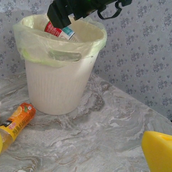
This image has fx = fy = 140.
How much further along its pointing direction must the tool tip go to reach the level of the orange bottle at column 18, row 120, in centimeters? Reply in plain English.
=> Looking down the gripper's axis, the fingertips are behind the orange bottle at column 18, row 120 by 27.2 cm.
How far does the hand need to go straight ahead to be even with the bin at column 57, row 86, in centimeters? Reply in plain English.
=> Only counting the approach direction, the bin at column 57, row 86 is forward of the fingertip plane by 32.5 cm.
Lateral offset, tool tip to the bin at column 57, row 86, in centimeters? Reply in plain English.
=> Relative to the jaws, the side-to-side position of the bin at column 57, row 86 is 4.2 cm to the left.
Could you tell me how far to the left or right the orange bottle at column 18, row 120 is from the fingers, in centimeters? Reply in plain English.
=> The left/right displacement of the orange bottle at column 18, row 120 relative to the tool tip is 16.2 cm to the left.
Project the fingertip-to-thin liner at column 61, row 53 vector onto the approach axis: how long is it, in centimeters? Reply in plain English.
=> In the gripper's forward direction, the gap from the tips to the thin liner at column 61, row 53 measures 28.2 cm.
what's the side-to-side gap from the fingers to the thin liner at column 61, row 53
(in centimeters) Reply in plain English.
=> Measured left/right from the fingertips, the thin liner at column 61, row 53 sits 2.5 cm to the left.
